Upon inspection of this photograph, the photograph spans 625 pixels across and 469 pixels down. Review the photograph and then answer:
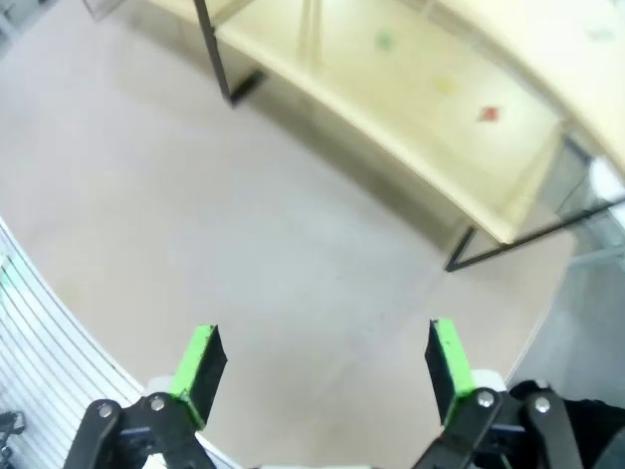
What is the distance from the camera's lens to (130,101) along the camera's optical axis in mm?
510

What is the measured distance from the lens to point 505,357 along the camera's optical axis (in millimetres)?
453

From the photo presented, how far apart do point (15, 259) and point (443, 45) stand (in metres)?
0.867

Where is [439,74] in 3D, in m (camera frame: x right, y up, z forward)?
(0.142, 0.179, 0.357)

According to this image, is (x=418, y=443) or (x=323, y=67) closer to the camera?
(x=323, y=67)

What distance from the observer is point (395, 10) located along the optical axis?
37.4cm

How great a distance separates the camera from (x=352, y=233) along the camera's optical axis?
0.482 m

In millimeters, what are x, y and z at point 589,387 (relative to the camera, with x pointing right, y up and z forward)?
(1313, -715, 1221)

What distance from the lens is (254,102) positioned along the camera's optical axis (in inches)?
20.28

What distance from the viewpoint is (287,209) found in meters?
0.484

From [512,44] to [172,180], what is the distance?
45.4cm

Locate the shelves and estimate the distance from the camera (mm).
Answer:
(420, 105), 348 mm

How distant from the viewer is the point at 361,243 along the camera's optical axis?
18.88 inches

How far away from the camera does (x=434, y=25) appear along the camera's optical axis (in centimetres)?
37.3

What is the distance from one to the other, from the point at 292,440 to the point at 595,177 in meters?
0.689

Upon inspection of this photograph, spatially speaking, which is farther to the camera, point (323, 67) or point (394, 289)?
point (394, 289)

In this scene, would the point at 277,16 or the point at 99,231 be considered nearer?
the point at 277,16

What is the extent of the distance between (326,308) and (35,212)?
0.493m
